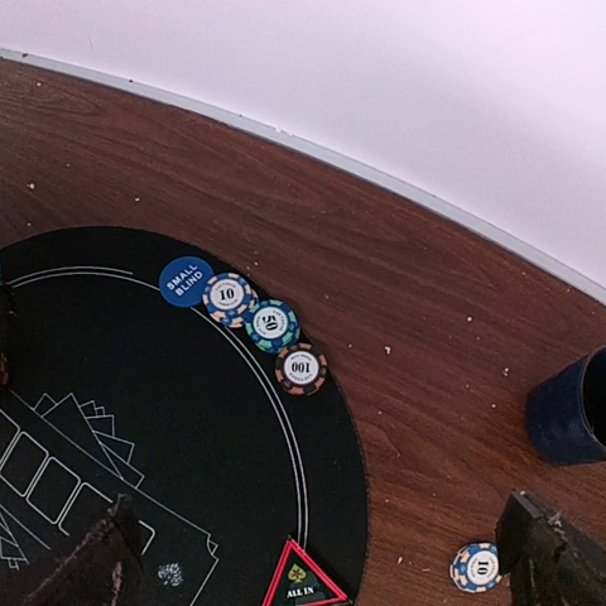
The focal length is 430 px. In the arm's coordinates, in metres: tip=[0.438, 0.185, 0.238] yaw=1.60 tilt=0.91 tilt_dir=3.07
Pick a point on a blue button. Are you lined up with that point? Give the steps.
Blue button: at (183, 278)
Where the gripper would land if it went straight down: (289, 517)
Error right in the image ≈ -0.093 m
Error up in the image ≈ 0.192 m
Image right, in the arm's axes = (cos(yaw), sin(yaw)) = (cos(1.60), sin(1.60)) = (-0.029, 1.000)
Image up, in the arm's axes = (-sin(yaw), cos(yaw)) = (-1.000, -0.029)
Move = error right × image right + error up × image up = -0.093 × (-0.029, 1.000) + 0.192 × (-1.000, -0.029) = (-0.189, -0.099) m
Goal = tip + move = (0.438, 0.185) + (-0.189, -0.099) = (0.249, 0.086) m
Distance to move = √((-0.189)² + (-0.099)²) = 0.213 m
Lined up (within 0.02 m)? 0.213 ≥ 0.02, so no
